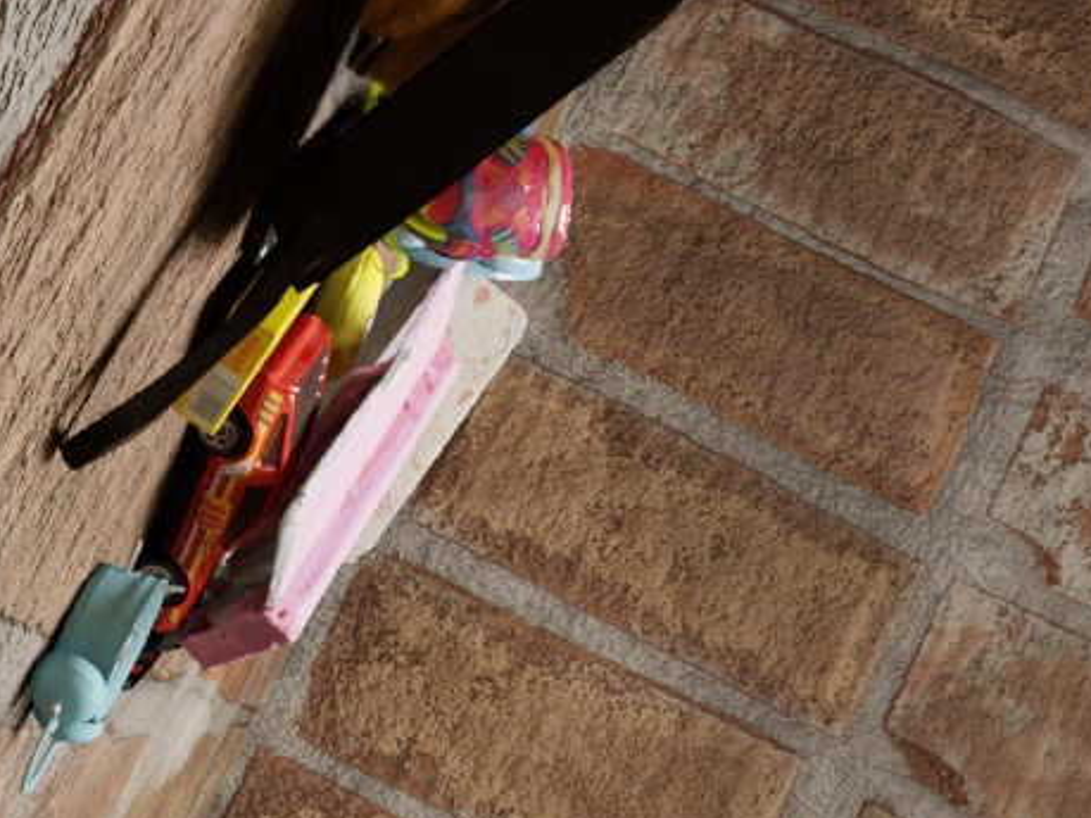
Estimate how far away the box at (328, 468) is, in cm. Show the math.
Edge pixels: (465, 263), (219, 667)
True size ~ 26.9 cm
Size in pixels = sqrt((465 - 219)**2 + (667 - 263)**2) = 473 px
Focal length ~ 2180 px
Depth = focal length * true size / size in pixels = 2180 * 26.9 / 473 = 124.0 cm
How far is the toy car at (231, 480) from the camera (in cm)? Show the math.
Edge pixels: (330, 353), (155, 618)
True size ~ 17.0 cm
Size in pixels = sqrt((330 - 155)**2 + (618 - 353)**2) = 318 px
Depth = focal length * true size / size in pixels = 2180 * 17.0 / 318 = 116.5 cm
